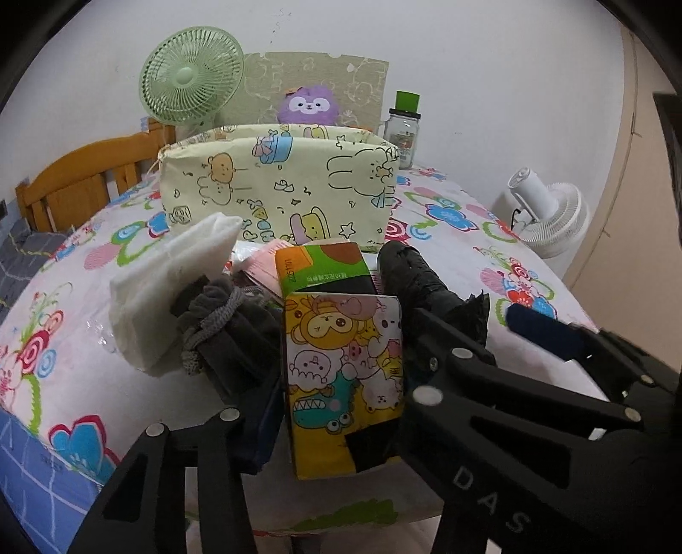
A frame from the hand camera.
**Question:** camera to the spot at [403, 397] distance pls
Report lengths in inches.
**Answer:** 3.9 inches

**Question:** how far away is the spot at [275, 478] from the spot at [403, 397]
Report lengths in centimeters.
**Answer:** 6.7 centimeters

